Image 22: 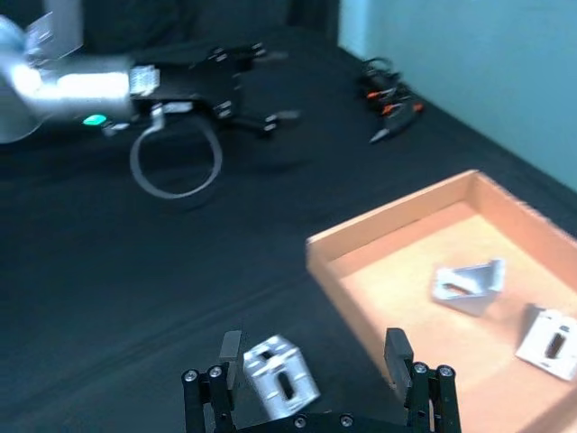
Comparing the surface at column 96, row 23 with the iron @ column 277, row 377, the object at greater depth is the surface at column 96, row 23.
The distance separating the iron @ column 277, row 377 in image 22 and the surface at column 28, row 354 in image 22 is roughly 196 millimetres.
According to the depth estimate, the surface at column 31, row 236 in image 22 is 352 millimetres from the camera.
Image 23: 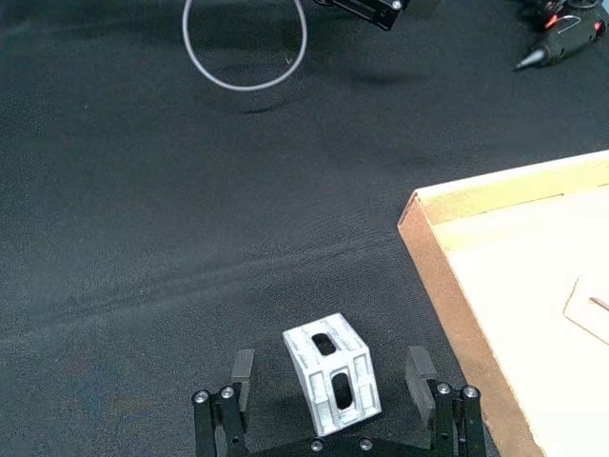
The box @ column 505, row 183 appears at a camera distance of 230 millimetres.
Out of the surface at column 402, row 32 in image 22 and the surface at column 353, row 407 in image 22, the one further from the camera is the surface at column 402, row 32 in image 22.
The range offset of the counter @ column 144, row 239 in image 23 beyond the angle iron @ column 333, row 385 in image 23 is 48 millimetres.
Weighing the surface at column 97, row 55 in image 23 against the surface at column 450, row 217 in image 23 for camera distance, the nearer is the surface at column 450, row 217 in image 23.
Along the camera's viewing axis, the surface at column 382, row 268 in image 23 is 234 millimetres out.
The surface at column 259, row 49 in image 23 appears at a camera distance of 328 millimetres.
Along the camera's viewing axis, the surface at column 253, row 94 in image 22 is 551 millimetres out.
